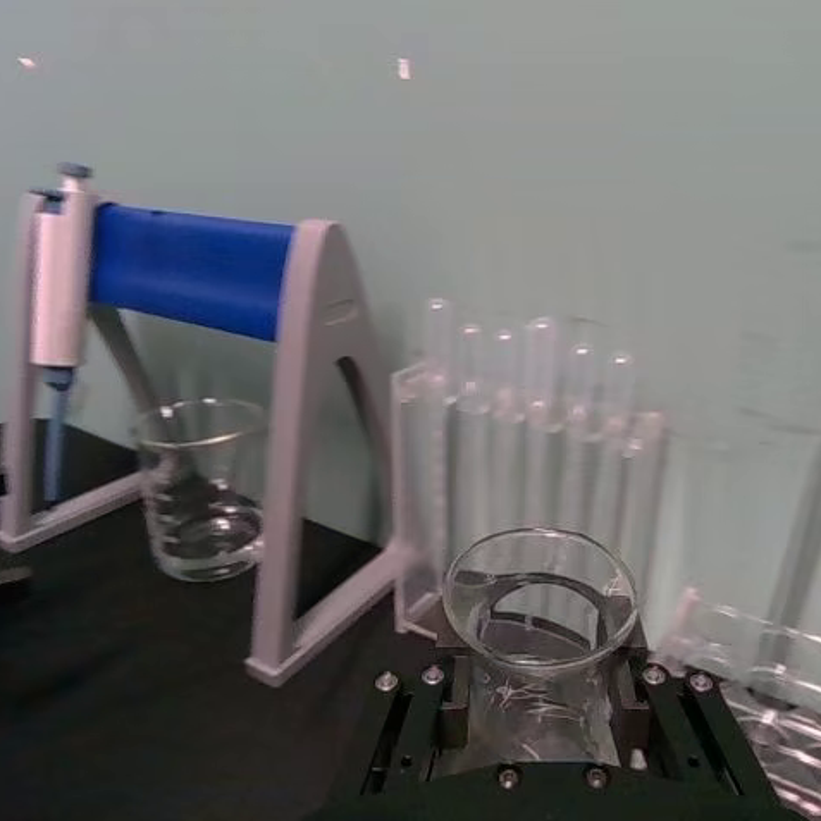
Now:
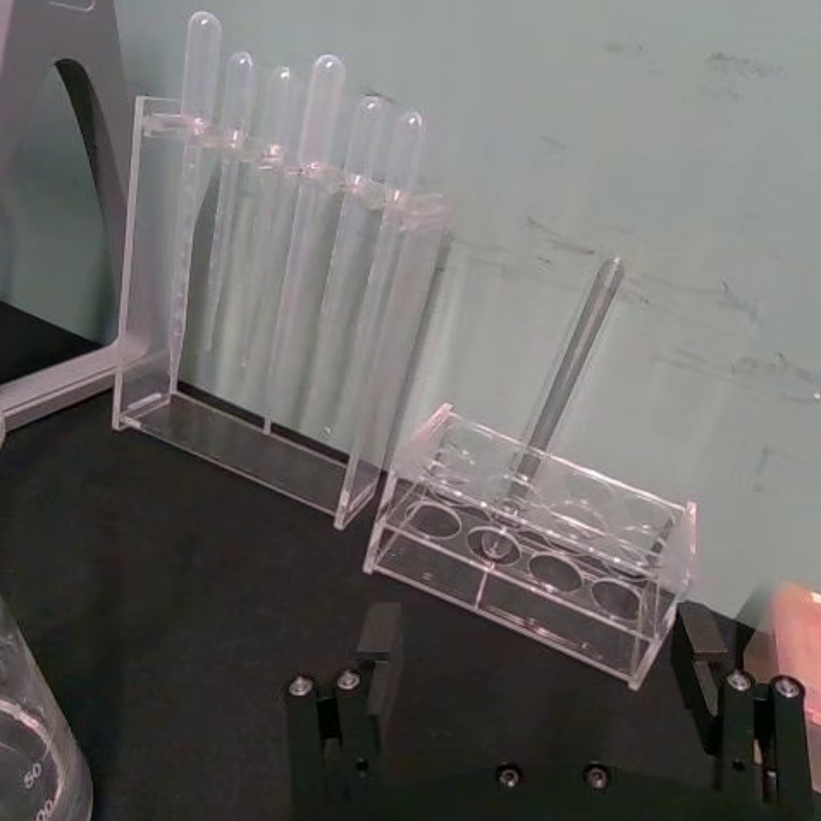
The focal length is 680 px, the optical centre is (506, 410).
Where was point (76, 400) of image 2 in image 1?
[367, 608]
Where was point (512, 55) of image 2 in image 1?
[700, 270]
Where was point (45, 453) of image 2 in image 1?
[352, 668]
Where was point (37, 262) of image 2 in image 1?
[323, 486]
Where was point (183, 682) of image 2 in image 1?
out of view
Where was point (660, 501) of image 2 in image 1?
out of view
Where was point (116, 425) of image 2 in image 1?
[399, 630]
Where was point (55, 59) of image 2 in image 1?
[334, 359]
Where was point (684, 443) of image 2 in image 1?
out of view
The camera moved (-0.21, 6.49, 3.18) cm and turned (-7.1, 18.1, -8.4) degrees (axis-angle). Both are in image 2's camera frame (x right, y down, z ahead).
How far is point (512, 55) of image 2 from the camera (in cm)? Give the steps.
In image 1: (700, 270)
Lens distortion: small
Corrected for the turn = (700, 270) rotated by (7.1, -18.1, 8.4) degrees = (507, 201)
Disparity in y = 201 - 55 = 146 px
Pixels from centre = 201 - 410 = -209 px
Depth = (focal length * move down - pixels from centre * move ahead) / disparity = (680 * 6.49 - (-209) * 3.18) / 146 = (4413.2 - (-664.62)) / 146 = 5077.82 / 146 = 34.8 cm
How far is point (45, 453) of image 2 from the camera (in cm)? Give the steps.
In image 1: (352, 668)
Lens distortion: small
Corrected for the turn = (352, 668) rotated by (7.1, -18.1, 8.4) degrees = (76, 560)
Disparity in y = 560 - 453 = 107 px
Pixels from centre = 560 - 410 = 150 px
Depth = (focal length * move down - pixels from centre * move ahead) / disparity = (680 * 6.49 - 150 * 3.18) / 107 = (4413.2 - 477) / 107 = 3936.2 / 107 = 36.8 cm
